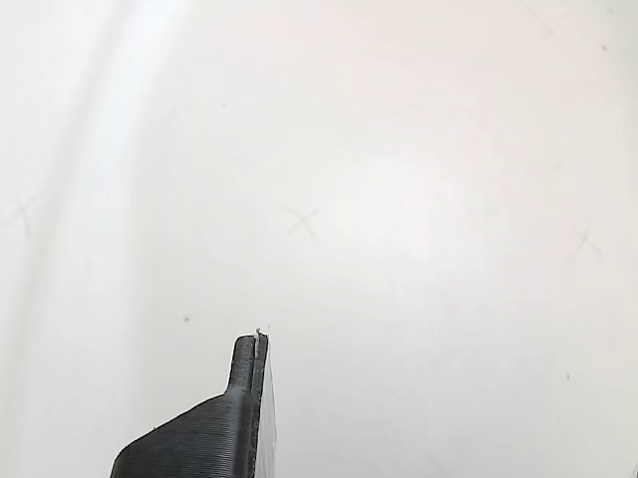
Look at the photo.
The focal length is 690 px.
The scene depth at pixel (62, 249) is 227 millimeters.
From where the picture was taken, pixel (152, 111) is about 253 millimeters away.
The camera is separated from pixel (271, 37) by 272 millimeters.
